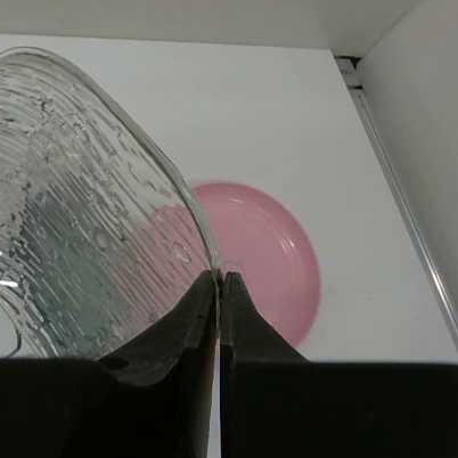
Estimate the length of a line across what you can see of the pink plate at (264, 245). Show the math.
True size ≈ 18.1 cm
Edge pixels: (209, 184), (316, 312)
Apparent size = √((316 − 209)² + (312 − 184)²) = 167 px
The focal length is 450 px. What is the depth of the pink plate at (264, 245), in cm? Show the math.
Distance = focal length × true size / apparent size = 450 × 18.1 / 167 = 48.8 cm
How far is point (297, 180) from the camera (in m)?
0.57
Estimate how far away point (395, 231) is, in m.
0.61
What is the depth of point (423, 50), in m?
0.65
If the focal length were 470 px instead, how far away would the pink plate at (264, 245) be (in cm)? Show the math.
Distance = focal length × true size / apparent size = 470 × 18.1 / 167 = 50.9 cm
